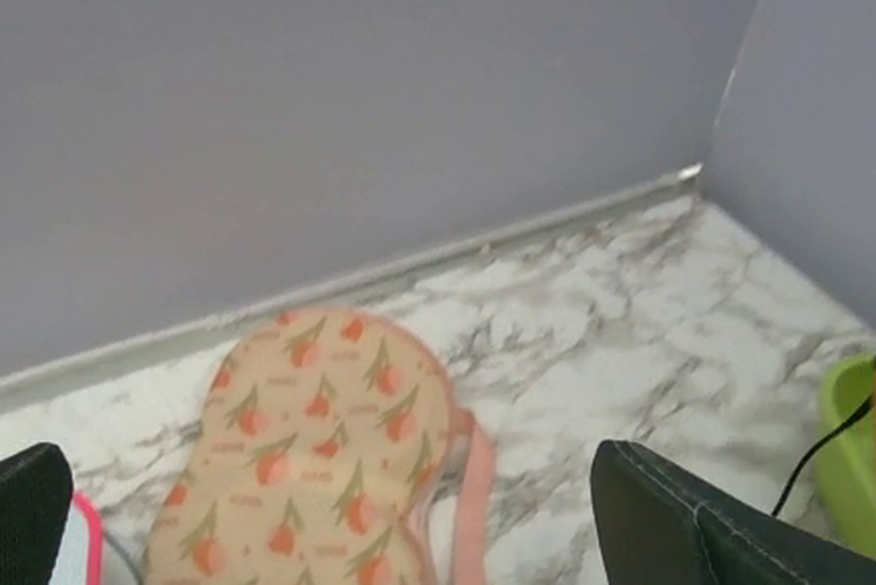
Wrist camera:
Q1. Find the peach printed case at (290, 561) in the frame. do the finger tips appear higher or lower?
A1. Higher.

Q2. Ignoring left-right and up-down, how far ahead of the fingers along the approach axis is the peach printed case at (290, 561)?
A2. About 6.8 in.

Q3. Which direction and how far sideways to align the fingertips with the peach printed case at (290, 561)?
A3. 1.7 in left.

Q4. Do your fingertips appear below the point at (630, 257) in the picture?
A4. Yes.

